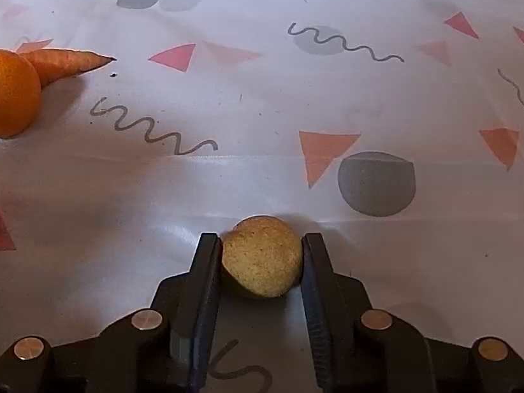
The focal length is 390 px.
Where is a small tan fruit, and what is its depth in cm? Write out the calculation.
Pixel: (262, 255)
Opposite edges: (235, 226), (293, 284)
Size in the image = √((293 - 235)² + (284 - 226)²) = 82 px
Real size ≈ 2.4 cm
Distance = focal length × real size / size in the image = 390 × 2.4 / 82 = 11.4 cm
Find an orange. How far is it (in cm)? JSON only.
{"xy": [4, 102], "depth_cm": 14.5}
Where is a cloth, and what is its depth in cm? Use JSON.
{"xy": [493, 137], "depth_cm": 16.1}
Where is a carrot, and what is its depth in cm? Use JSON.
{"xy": [50, 65], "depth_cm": 18.4}
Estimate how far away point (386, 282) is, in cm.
11.5
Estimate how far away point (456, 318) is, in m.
0.104
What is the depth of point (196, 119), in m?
0.168
